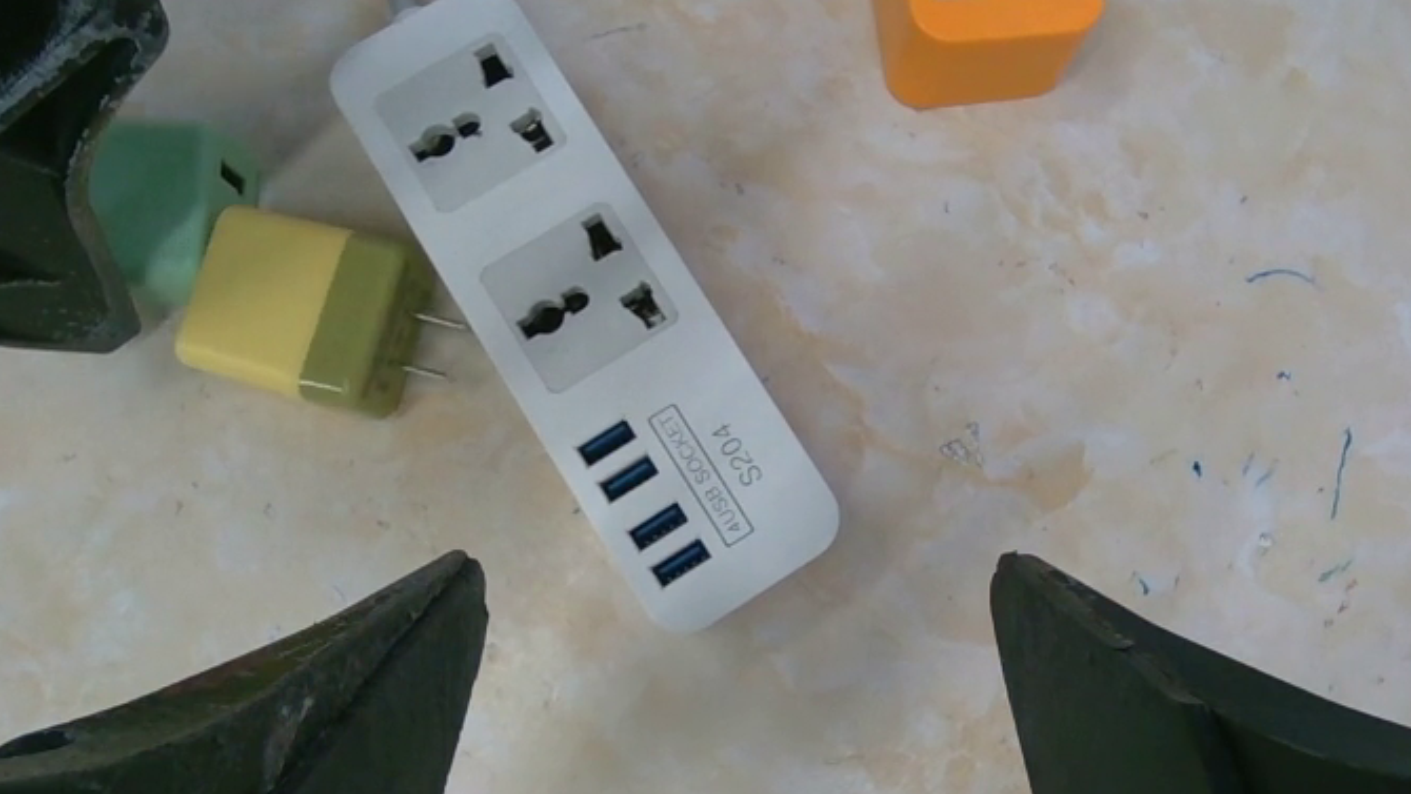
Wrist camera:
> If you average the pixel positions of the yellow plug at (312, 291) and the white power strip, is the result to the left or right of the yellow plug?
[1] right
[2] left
1
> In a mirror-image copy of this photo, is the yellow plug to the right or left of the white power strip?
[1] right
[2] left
1
